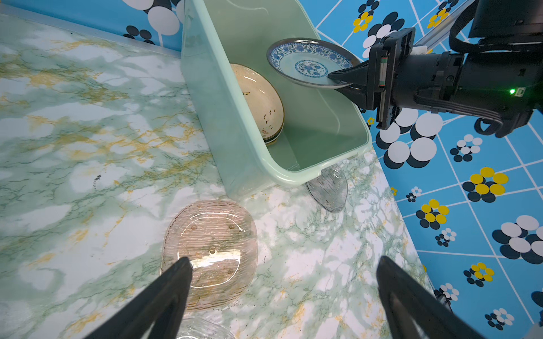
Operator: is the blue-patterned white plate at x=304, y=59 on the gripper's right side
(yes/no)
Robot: yes
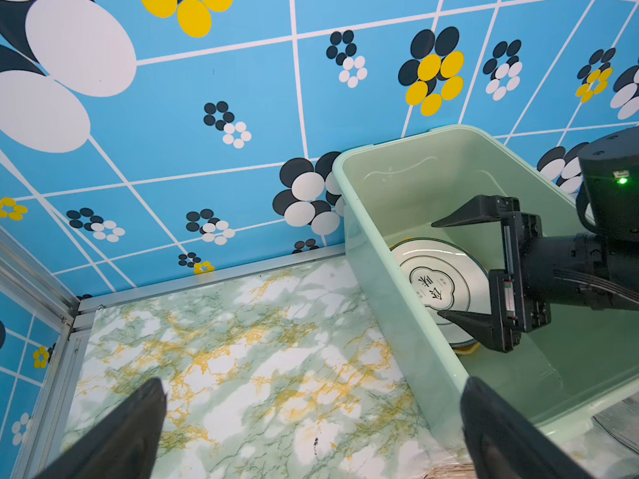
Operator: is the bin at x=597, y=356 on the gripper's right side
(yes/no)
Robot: yes
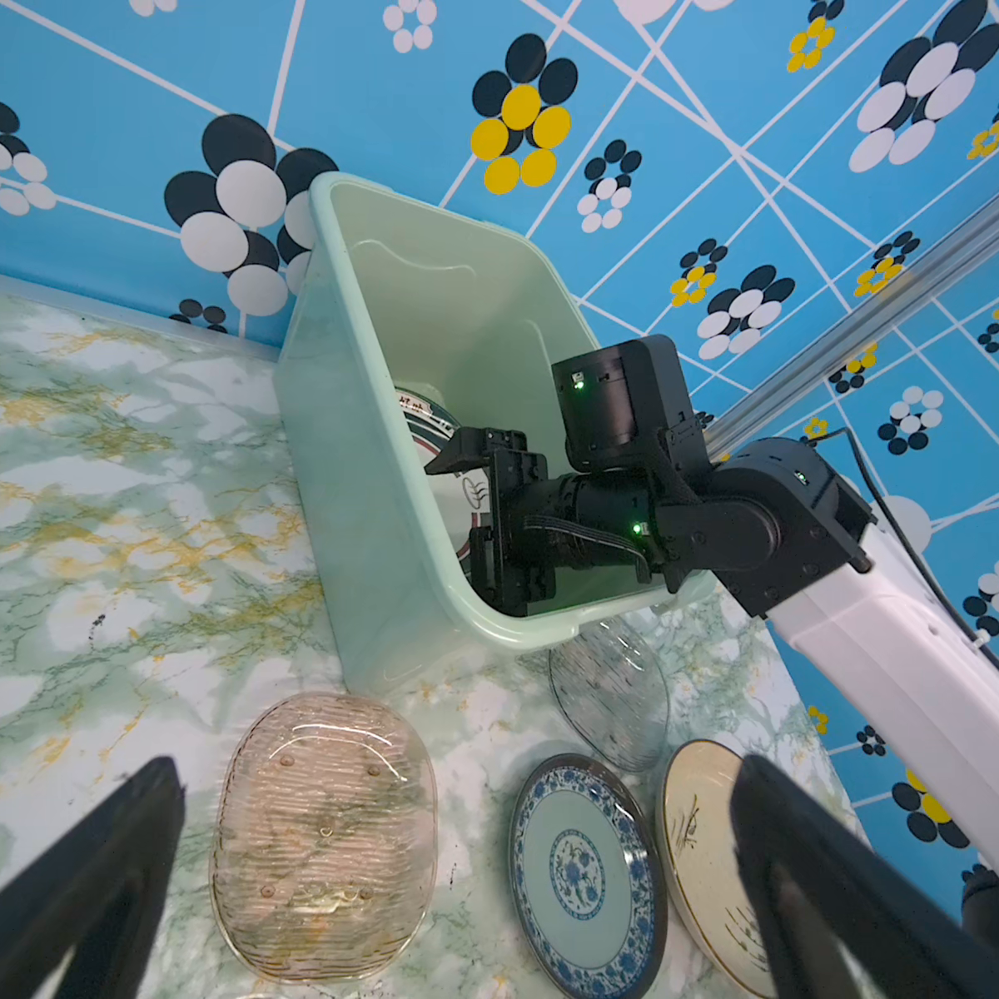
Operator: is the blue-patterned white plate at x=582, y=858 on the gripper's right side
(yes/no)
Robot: yes
